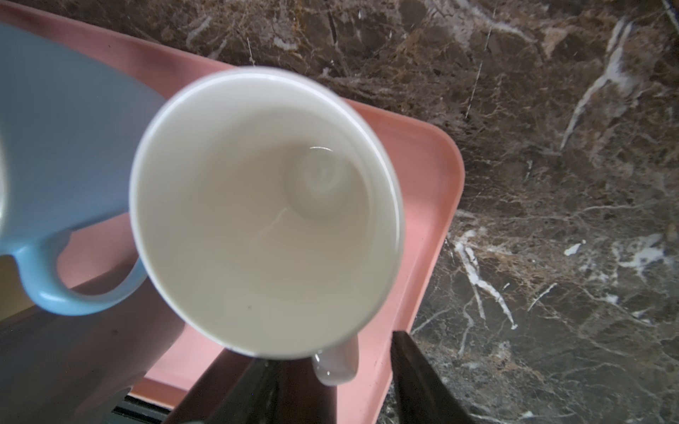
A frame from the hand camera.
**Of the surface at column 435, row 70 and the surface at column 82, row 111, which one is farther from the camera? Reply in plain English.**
It's the surface at column 435, row 70.

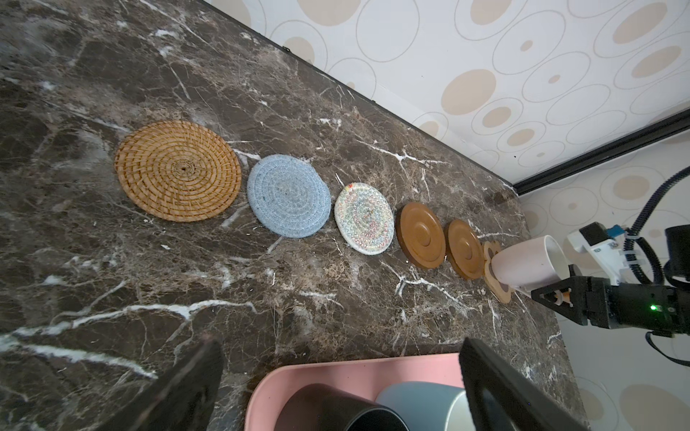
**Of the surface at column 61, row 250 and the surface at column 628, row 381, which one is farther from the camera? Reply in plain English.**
It's the surface at column 628, row 381.

